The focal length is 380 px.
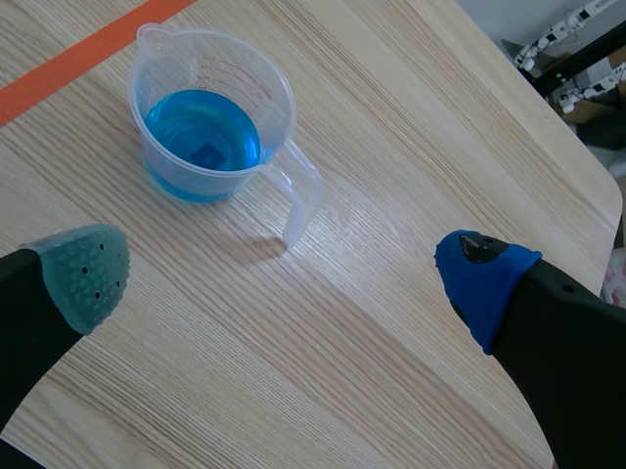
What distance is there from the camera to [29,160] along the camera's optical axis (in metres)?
0.247

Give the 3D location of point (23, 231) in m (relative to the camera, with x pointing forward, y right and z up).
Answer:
(0.237, -0.186, 0.001)

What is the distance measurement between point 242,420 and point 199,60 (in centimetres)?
24.2

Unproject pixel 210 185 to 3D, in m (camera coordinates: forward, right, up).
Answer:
(0.232, -0.066, 0.029)

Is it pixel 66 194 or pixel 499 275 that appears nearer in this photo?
pixel 499 275

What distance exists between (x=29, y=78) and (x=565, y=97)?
6.739 feet

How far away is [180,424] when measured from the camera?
24.9cm

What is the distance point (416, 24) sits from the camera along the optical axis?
43.5 centimetres

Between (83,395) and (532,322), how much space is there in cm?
25.4

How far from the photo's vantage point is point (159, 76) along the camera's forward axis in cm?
23.5

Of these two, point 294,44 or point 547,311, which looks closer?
point 547,311

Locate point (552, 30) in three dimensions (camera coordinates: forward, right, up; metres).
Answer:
(1.493, 0.921, 0.799)

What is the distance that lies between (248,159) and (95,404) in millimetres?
189

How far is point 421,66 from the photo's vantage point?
1.385ft

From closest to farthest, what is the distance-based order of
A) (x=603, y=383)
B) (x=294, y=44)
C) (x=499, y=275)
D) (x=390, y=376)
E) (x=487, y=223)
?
(x=603, y=383), (x=499, y=275), (x=390, y=376), (x=294, y=44), (x=487, y=223)

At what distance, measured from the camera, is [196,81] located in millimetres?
257

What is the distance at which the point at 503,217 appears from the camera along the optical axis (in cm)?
42.4

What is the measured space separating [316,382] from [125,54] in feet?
0.954

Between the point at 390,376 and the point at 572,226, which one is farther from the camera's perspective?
the point at 572,226

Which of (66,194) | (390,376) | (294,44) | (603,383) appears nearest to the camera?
(603,383)

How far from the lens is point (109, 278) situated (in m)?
0.100

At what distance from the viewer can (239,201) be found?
0.300 metres

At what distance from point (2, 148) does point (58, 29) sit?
9.8 cm
